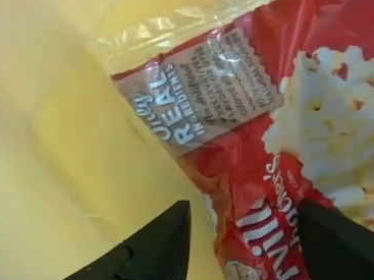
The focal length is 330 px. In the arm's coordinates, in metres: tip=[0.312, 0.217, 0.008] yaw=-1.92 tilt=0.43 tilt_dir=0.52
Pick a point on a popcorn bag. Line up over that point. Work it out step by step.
Popcorn bag: pixel (356, 174)
Going straight down, the gripper lands at: (252, 217)
Gap right in the picture ≈ 0.032 m
Gap up in the picture ≈ 0.016 m
Picture right, in the arm's axes = (cos(yaw), sin(yaw)) = (cos(-1.92), sin(-1.92)) = (-0.342, -0.940)
Picture up, in the arm's axes = (-sin(yaw), cos(yaw)) = (0.940, -0.342)
Move = gap right * picture right + gap up * picture up = 0.032 * (-0.342, -0.940) + 0.016 * (0.940, -0.342) = (0.004, -0.036) m
Target = tip + move = (0.312, 0.217) + (0.004, -0.036) = (0.316, 0.181) m
Length of the move = sqrt(0.004^2 + (-0.036)^2) = 0.036 m
Lined up before moving (within 0.02 m)? 0.036 >= 0.02, so no
